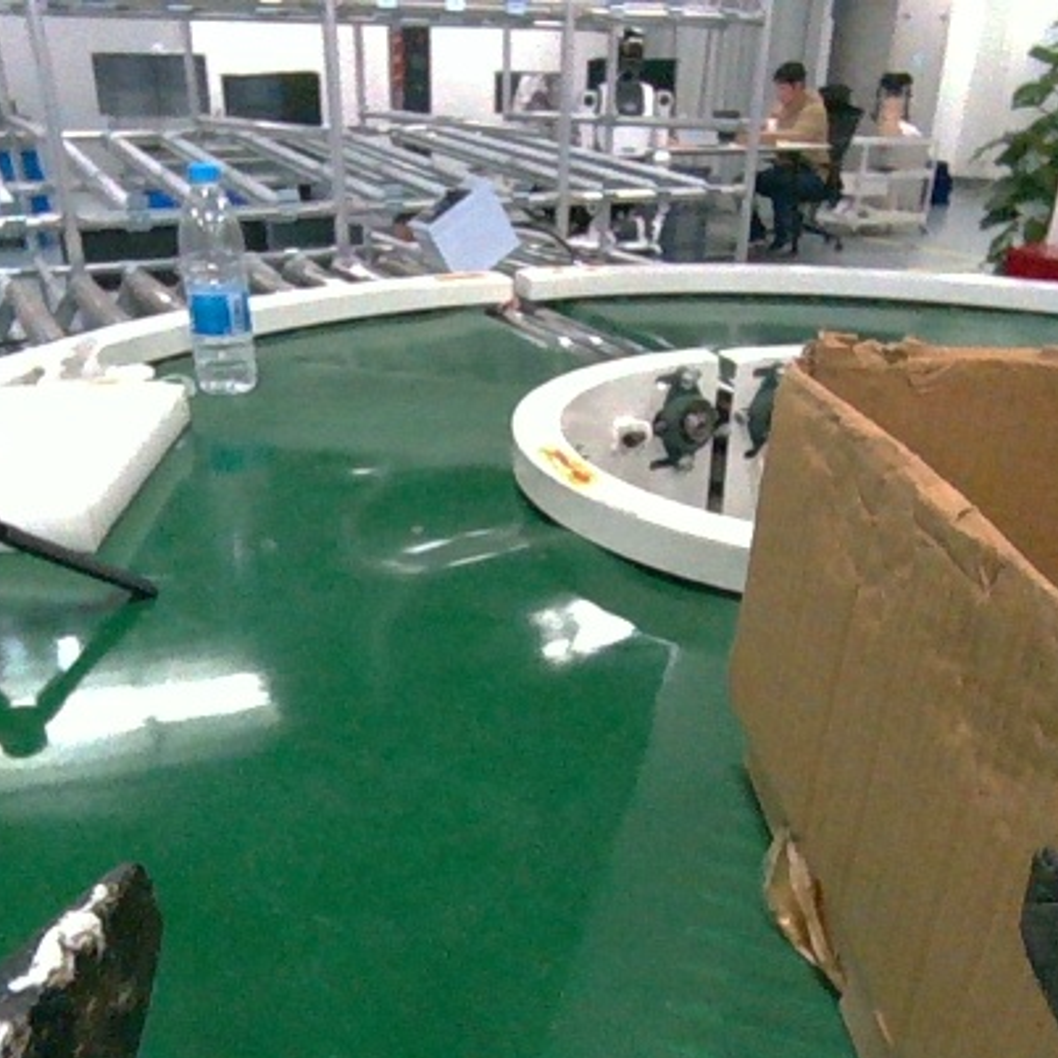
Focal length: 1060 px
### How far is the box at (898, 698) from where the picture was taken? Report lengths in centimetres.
I'd estimate 30.9 centimetres.

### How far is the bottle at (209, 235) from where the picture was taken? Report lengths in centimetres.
I'd estimate 102.2 centimetres.

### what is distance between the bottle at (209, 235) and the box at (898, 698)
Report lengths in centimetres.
Straight line: 92.1 centimetres.

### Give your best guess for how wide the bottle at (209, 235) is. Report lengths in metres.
Just about 0.063 metres.

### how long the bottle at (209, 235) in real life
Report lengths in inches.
close to 8.7 inches

